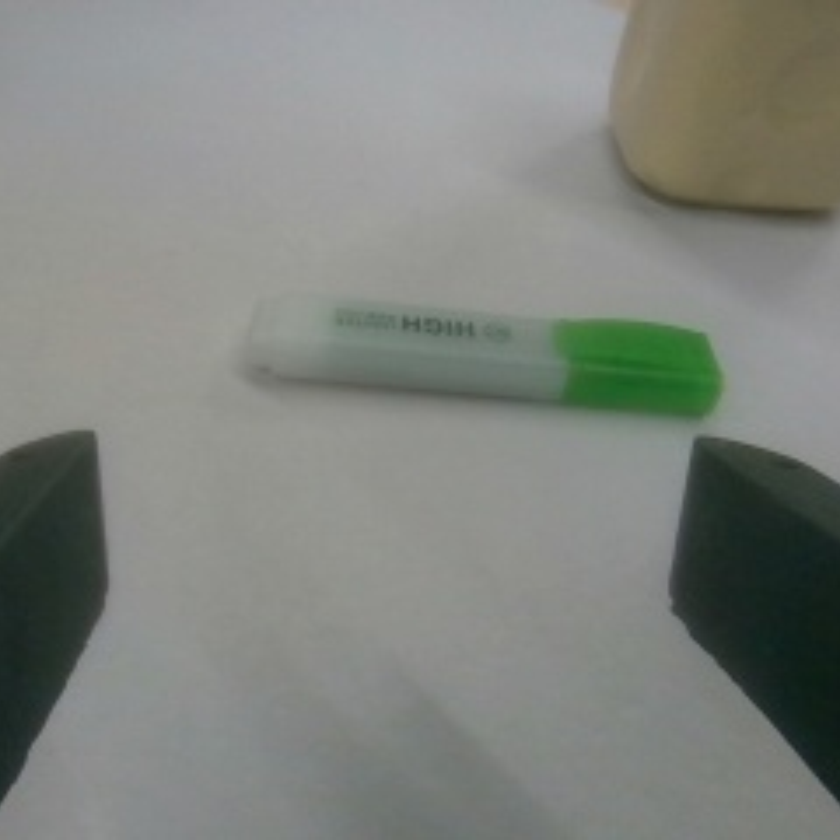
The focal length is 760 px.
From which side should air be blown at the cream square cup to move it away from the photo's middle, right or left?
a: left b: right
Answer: a: left
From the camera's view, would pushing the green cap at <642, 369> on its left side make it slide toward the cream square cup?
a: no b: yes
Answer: b: yes
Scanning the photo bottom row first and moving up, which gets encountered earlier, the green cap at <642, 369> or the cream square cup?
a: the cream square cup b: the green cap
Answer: b: the green cap
